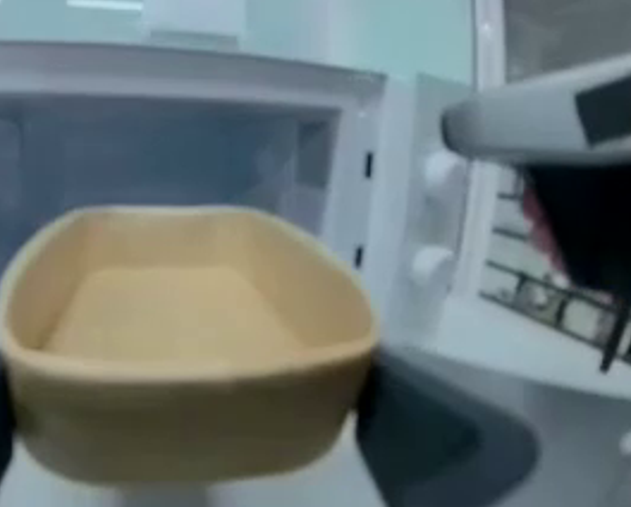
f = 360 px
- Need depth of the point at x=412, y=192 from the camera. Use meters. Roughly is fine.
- 0.29 meters
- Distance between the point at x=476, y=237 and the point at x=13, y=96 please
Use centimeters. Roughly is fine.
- 175 centimeters
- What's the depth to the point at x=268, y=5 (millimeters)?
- 927 millimeters
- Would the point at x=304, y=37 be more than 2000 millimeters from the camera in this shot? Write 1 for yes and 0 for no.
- 0
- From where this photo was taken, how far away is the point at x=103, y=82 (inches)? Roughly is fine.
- 6 inches
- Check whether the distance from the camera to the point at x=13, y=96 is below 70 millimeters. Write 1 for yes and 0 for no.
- 0
